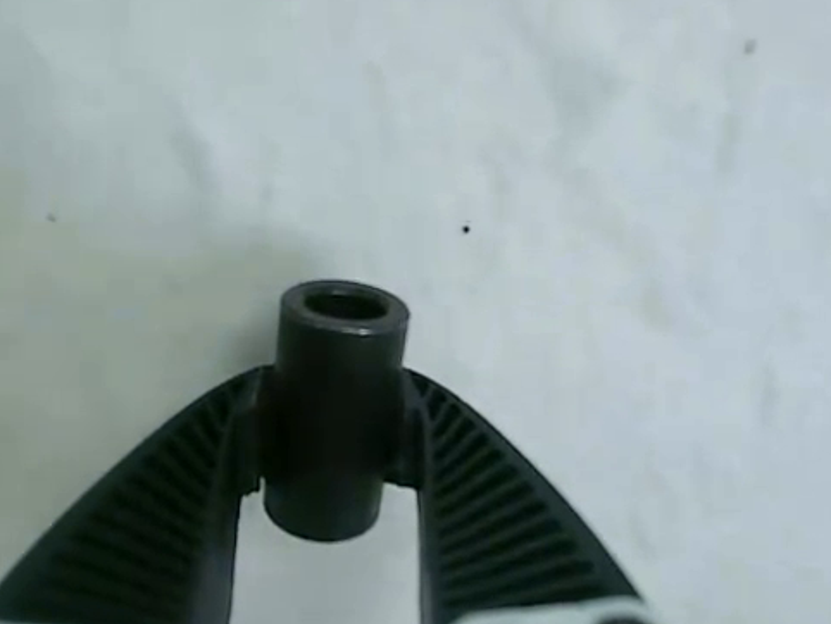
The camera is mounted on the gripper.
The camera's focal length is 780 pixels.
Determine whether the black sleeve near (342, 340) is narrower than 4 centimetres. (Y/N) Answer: Y.
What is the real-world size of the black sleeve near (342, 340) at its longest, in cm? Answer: 4.1 centimetres.
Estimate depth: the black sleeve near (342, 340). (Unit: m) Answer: 0.110 metres.
